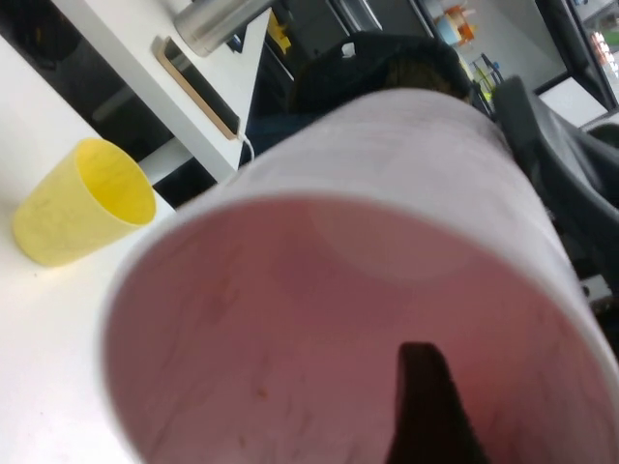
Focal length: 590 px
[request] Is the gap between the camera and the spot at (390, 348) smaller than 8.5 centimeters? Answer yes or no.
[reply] no
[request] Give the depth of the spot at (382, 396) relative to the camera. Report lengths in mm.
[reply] 152
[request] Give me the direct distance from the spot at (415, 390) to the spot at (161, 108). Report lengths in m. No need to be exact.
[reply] 0.64
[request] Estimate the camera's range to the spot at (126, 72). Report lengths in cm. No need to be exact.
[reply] 66
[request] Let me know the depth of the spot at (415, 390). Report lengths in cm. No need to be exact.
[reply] 9
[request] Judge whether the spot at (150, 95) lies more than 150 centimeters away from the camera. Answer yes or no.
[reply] no
